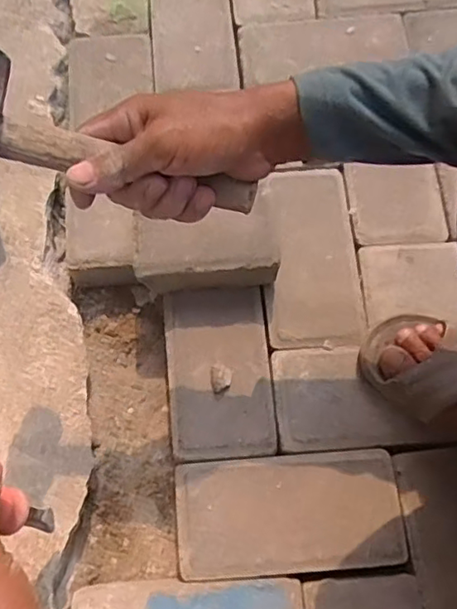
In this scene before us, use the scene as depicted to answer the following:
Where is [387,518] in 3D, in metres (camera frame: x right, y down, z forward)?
(0.146, 0.196, 0.540)

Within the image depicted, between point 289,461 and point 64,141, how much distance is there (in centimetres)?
35.2

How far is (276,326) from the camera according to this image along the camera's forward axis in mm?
600

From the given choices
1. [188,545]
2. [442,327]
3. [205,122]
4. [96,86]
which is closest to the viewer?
[205,122]

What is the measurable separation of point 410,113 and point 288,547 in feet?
1.243

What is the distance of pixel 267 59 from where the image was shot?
0.695m

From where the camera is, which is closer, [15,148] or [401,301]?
[15,148]

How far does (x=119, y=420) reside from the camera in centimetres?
60.6

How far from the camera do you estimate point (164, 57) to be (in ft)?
2.284

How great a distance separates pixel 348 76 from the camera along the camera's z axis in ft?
1.165

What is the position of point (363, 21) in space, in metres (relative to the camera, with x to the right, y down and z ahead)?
(0.163, -0.342, 0.722)

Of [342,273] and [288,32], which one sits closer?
[342,273]

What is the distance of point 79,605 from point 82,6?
67.5 centimetres

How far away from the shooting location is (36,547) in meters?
0.514

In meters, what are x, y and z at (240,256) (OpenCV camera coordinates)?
(0.011, -0.045, 0.553)

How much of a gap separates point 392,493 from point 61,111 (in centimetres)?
57.0

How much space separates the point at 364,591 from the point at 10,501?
1.058ft

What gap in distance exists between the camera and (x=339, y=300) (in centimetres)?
61.4

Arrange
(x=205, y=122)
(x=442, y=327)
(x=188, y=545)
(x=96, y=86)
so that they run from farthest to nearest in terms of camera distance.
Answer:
(x=96, y=86) > (x=442, y=327) > (x=188, y=545) > (x=205, y=122)

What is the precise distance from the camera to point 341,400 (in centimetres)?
57.8

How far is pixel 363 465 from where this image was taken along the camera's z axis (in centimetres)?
55.5

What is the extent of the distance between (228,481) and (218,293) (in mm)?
188

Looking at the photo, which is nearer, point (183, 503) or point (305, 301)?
point (183, 503)
